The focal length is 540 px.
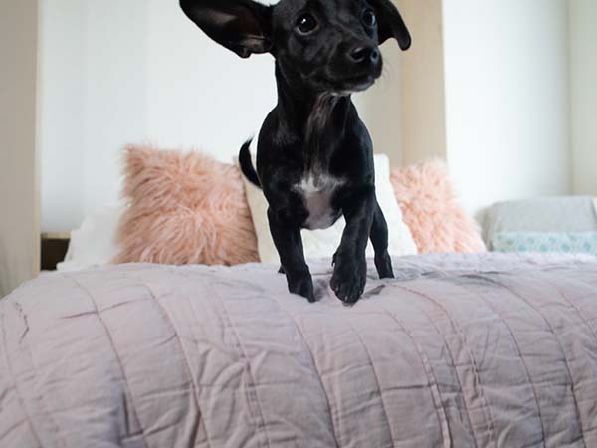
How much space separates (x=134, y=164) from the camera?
154 centimetres

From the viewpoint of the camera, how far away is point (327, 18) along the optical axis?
20.7 inches

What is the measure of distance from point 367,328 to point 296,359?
84mm

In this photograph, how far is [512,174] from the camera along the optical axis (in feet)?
7.84

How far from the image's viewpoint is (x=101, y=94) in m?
1.96

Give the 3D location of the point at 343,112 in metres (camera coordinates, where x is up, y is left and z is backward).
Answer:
(0.12, -0.05, -0.59)

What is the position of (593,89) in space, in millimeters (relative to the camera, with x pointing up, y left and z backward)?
(598, -1309, -2414)

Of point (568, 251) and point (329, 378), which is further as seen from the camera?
point (568, 251)

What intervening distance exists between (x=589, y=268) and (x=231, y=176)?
1.05 meters

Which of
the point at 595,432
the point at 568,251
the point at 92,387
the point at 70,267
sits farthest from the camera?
the point at 568,251

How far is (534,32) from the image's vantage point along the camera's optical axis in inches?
96.2

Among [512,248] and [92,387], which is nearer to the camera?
[92,387]

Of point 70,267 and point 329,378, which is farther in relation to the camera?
point 70,267

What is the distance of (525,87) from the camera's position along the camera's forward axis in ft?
7.93

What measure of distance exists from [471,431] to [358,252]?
0.21m

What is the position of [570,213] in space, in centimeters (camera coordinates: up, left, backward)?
(4, -108, -215)

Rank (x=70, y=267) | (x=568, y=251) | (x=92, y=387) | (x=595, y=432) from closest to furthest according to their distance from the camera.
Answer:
(x=92, y=387), (x=595, y=432), (x=70, y=267), (x=568, y=251)

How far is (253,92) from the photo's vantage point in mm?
2104

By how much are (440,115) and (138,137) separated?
119 cm

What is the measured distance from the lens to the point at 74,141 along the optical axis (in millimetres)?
1934

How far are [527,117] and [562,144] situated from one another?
25 centimetres

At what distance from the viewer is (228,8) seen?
0.55 metres

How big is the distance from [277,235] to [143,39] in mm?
1652
